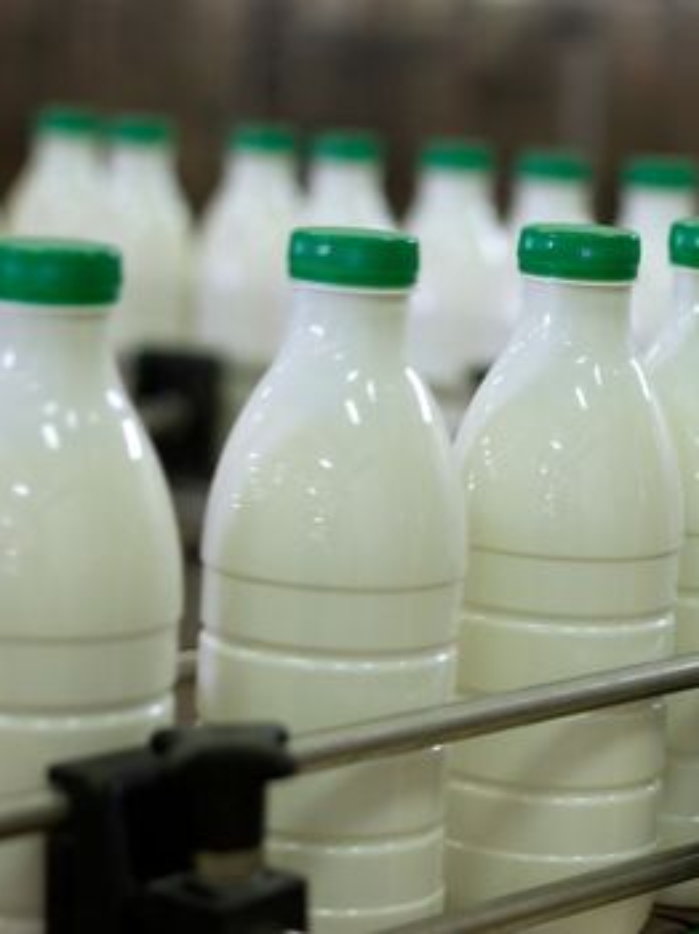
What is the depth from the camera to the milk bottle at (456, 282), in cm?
220.5
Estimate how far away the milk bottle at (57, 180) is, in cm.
237.9
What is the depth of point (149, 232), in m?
2.379
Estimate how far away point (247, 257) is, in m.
2.332
